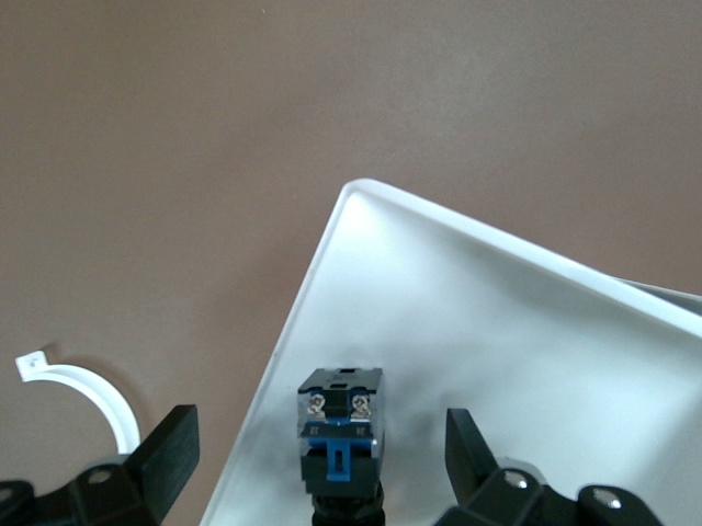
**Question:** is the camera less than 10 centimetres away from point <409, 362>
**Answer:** No

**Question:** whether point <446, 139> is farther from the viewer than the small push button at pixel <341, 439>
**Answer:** Yes

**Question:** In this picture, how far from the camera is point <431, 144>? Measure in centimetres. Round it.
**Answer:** 38

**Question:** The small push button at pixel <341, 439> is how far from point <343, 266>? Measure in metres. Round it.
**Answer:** 0.07

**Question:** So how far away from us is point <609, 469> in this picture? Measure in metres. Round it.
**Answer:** 0.18

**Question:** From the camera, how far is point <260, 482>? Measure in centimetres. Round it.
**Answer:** 19

